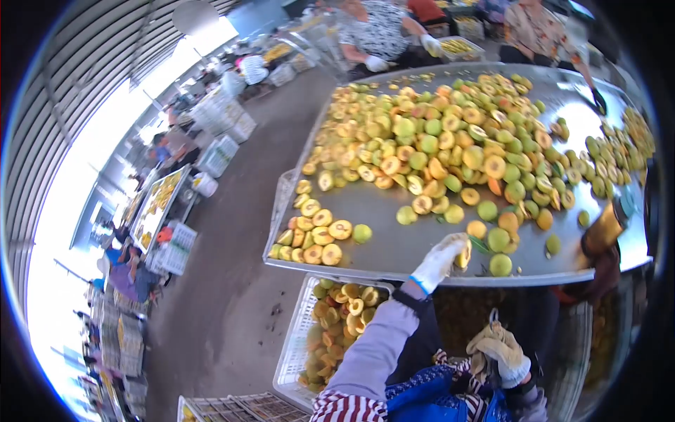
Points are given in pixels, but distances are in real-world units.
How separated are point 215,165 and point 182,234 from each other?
0.95 m

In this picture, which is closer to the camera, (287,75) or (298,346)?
(298,346)

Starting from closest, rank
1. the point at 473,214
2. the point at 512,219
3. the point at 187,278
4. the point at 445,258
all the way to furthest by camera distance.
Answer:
1. the point at 445,258
2. the point at 512,219
3. the point at 473,214
4. the point at 187,278

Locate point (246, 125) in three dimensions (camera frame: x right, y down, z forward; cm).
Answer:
(-116.6, -113.2, 260.7)

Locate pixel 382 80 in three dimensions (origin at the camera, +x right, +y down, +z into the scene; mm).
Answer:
(291, -751, 1072)

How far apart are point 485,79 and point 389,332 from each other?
1113 millimetres

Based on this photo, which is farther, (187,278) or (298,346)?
(187,278)

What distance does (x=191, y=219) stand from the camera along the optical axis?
235.4 cm

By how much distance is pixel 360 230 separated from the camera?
0.63m

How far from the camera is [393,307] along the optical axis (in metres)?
0.34

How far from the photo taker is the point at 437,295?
2.335 ft

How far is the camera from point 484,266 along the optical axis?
0.44 meters

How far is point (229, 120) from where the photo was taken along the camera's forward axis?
2404mm

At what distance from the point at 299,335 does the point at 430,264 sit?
0.67 m

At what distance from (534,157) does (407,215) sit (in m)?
0.47

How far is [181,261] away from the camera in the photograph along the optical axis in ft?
6.02

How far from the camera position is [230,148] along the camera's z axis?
2495mm

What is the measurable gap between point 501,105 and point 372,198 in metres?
0.61

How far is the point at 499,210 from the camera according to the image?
18.21 inches

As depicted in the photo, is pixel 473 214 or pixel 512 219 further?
pixel 473 214

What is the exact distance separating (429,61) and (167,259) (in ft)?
9.26

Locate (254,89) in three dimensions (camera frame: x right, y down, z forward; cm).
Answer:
(-174.8, -268.0, 406.6)

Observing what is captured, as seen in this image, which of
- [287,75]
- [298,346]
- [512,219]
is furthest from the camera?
[287,75]
